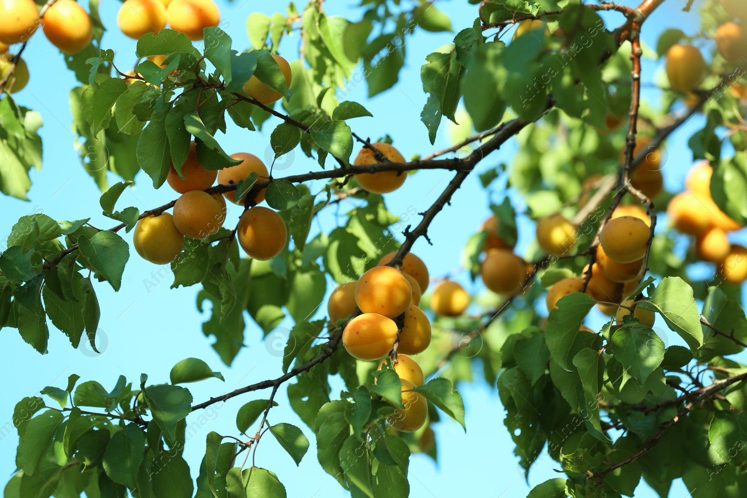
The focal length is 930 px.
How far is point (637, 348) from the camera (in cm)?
65.7
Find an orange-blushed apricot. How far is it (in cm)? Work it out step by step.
Position in the image: (369, 336)
Edges: (342, 343), (396, 329)
Size in pixels = √((396 - 342)² + (343 - 329)²) = 56 px
True size ≈ 4.0 cm
Depth = focal length · true size / size in pixels = 930 · 4.0 / 56 = 66.4 cm
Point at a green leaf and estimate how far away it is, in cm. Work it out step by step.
Position in the image: (567, 327)
Edges: (558, 364), (577, 292)
Size in pixels = √((577 - 558)² + (364 - 292)²) = 74 px
True size ≈ 5.6 cm
Depth = focal length · true size / size in pixels = 930 · 5.6 / 74 = 70.4 cm
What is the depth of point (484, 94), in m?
0.531
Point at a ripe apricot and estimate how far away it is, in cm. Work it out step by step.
Position in the image: (383, 292)
Edges: (355, 286), (412, 298)
Size in pixels = √((412 - 355)² + (298 - 286)²) = 58 px
True size ≈ 4.3 cm
Depth = focal length · true size / size in pixels = 930 · 4.3 / 58 = 68.9 cm
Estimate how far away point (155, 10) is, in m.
0.888
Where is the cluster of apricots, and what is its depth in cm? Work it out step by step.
Position in the image: (210, 213)
Edges: (135, 227), (276, 212)
Size in pixels = √((276 - 135)² + (227 - 212)²) = 142 px
True size ≈ 10.7 cm
Depth = focal length · true size / size in pixels = 930 · 10.7 / 142 = 70.1 cm
